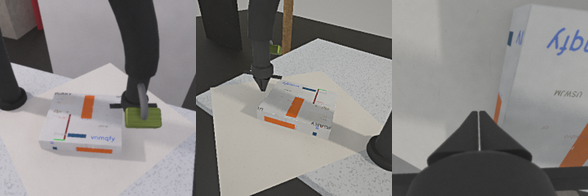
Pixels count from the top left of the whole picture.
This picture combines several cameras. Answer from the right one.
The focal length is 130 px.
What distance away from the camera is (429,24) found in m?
0.10

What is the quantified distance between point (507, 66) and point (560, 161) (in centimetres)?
12.4

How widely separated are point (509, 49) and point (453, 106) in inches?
3.31

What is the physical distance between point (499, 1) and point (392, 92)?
0.13 meters

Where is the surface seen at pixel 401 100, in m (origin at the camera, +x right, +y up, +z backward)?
(-0.095, -0.002, -0.133)

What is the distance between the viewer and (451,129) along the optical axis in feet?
0.53

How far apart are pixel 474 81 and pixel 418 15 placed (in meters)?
0.07

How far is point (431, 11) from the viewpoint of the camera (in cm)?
9.8

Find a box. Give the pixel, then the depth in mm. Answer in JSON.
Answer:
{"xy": [558, 86], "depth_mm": 102}

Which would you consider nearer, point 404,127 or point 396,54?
point 396,54

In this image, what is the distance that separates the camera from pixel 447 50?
11.4cm

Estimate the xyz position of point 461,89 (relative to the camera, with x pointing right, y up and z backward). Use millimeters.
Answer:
(-31, 9, -134)

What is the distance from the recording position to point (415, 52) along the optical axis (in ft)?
0.36

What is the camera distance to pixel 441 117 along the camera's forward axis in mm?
149

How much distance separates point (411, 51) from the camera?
11.0 centimetres

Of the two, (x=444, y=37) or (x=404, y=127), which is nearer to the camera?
(x=444, y=37)

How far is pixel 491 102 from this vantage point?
0.482 ft
